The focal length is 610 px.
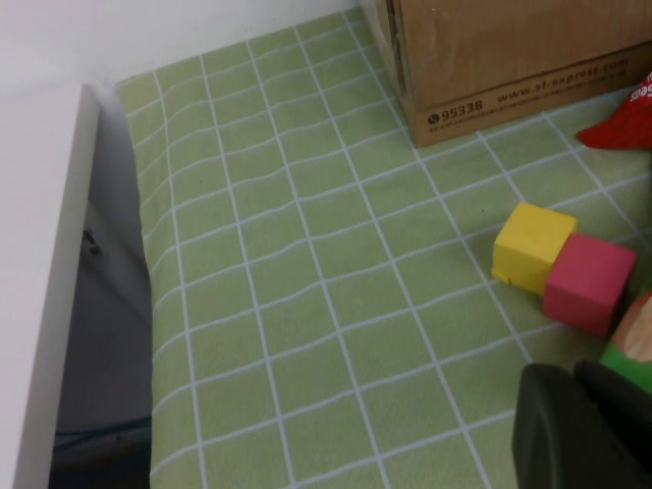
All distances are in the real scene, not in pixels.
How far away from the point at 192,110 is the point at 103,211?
0.23 meters

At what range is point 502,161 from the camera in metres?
0.44

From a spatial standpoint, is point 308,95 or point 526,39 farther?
point 308,95

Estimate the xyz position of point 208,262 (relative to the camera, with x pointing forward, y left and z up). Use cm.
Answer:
(43.9, 8.2, -0.7)

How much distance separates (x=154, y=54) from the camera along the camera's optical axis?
1.956 ft

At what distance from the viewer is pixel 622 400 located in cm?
9.4

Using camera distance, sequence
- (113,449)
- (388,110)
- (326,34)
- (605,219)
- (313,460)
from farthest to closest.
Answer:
1. (113,449)
2. (326,34)
3. (388,110)
4. (605,219)
5. (313,460)

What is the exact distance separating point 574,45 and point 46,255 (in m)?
0.40

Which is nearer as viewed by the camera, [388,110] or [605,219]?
[605,219]

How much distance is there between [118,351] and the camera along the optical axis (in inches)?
34.69

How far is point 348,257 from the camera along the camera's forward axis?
0.41 meters

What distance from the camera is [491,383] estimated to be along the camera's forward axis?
0.34 meters

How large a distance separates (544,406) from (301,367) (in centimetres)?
28.6

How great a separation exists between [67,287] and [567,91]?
1.297 feet

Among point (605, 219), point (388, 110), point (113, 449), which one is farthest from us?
point (113, 449)

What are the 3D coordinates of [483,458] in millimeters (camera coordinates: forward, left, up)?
(319, -83, -107)

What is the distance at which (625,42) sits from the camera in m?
0.42

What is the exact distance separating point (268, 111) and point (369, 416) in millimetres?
291

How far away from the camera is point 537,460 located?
0.10 metres

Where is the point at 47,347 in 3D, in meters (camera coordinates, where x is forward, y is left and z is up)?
(0.417, 0.185, -0.064)

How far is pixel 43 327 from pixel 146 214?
0.13m

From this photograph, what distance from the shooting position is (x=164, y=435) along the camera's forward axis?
0.37 meters

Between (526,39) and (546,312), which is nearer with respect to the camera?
(546,312)
